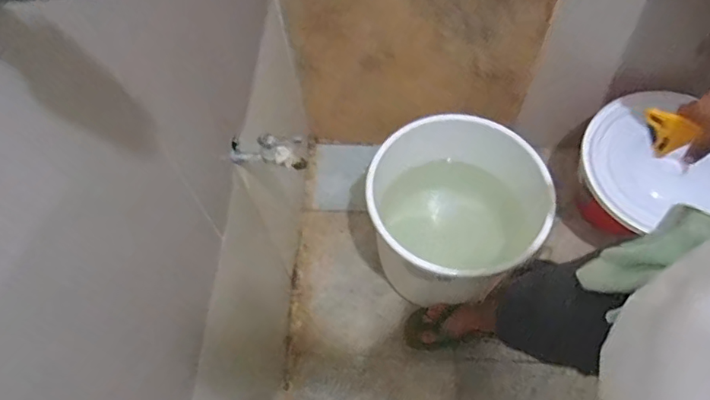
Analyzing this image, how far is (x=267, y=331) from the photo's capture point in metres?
1.287

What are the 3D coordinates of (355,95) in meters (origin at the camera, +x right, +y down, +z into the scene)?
(0.001, -0.280, 1.380)

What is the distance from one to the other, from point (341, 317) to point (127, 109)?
927 mm

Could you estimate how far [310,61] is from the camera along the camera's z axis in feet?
4.181

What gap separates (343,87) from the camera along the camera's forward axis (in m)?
1.356

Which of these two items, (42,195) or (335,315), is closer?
(42,195)

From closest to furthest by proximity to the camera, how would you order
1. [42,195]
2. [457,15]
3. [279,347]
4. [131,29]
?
1. [42,195]
2. [131,29]
3. [457,15]
4. [279,347]

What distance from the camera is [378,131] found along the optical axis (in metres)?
1.487

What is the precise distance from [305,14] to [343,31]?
0.324 ft

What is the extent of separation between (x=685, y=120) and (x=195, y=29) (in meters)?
0.936

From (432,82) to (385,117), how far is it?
18.8 centimetres

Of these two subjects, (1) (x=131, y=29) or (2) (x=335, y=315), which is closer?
(1) (x=131, y=29)

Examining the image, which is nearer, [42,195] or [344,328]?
[42,195]

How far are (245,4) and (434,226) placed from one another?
2.353 ft

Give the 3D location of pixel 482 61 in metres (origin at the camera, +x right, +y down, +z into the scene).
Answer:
(0.303, -0.328, 1.226)

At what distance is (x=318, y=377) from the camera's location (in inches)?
49.47

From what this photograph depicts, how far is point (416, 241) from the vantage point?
1385mm

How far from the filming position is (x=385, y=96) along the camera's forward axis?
1.379 m

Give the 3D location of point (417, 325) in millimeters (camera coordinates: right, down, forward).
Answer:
(144, 288, 1188)

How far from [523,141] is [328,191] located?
0.598 metres

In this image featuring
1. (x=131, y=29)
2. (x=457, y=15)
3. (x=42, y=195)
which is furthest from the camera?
(x=457, y=15)

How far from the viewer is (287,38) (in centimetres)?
121.1

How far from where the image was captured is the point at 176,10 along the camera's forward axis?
1058 mm
